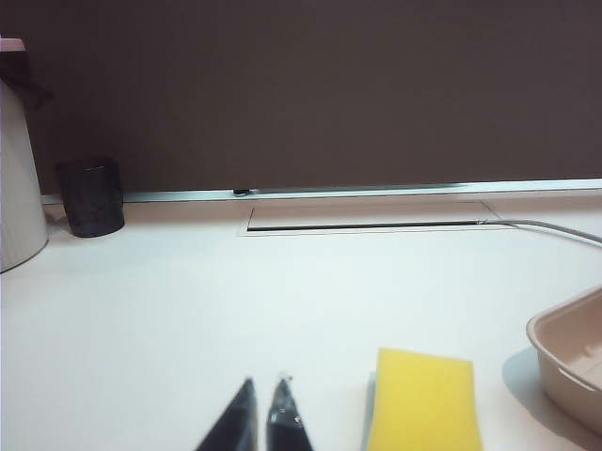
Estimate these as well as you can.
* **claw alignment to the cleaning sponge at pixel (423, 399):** 8 cm to the right, then 15 cm down
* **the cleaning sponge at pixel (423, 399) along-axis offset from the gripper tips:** 12 cm
